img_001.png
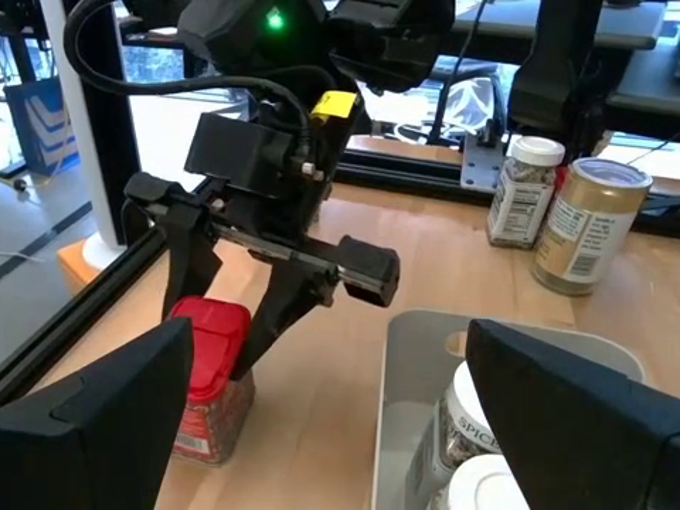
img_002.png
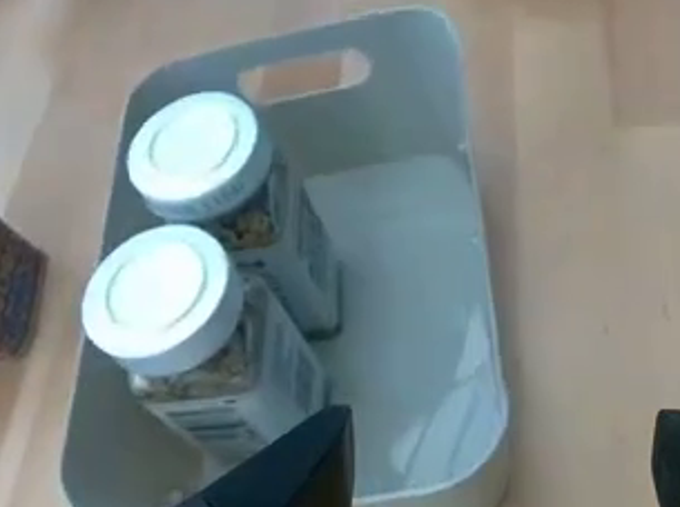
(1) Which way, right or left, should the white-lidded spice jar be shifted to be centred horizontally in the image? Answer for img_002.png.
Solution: Right.
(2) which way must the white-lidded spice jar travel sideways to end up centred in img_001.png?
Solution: Left.
